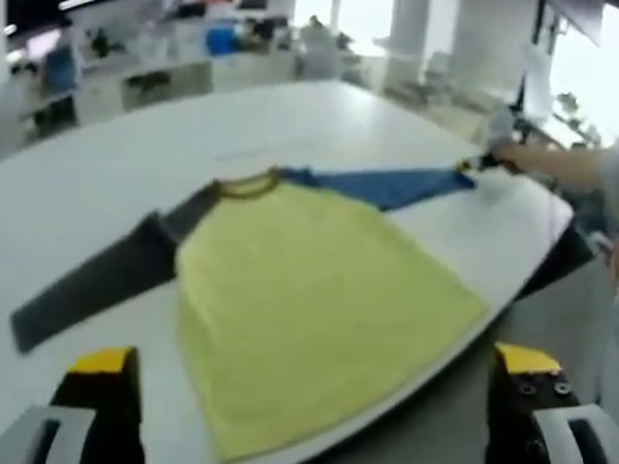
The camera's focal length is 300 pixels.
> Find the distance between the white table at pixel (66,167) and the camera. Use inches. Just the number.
23.5
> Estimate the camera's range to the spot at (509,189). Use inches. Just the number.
24.3
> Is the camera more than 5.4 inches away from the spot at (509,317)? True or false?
true
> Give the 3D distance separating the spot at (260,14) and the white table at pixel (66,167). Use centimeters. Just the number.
525.8
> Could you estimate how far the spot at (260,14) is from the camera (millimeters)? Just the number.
4267
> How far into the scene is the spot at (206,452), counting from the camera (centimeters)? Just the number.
20.8
